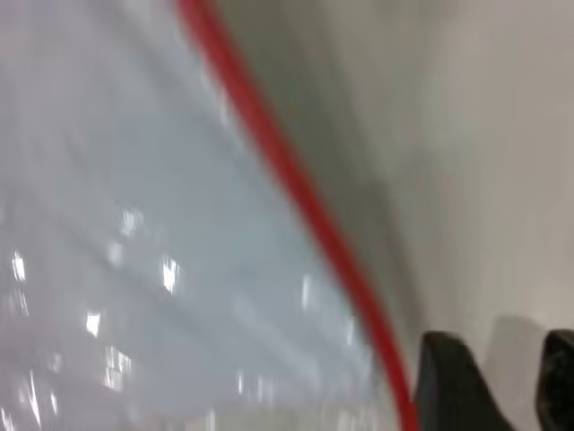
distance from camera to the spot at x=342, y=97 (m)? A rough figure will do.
around 0.18 metres
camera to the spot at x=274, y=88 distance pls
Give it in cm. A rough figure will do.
around 20 centimetres
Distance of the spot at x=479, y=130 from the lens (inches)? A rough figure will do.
around 6 inches
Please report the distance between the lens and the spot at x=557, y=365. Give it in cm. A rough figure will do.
around 12 centimetres
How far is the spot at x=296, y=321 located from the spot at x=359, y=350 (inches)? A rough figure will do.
around 1 inch
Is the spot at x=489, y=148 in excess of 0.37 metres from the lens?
no
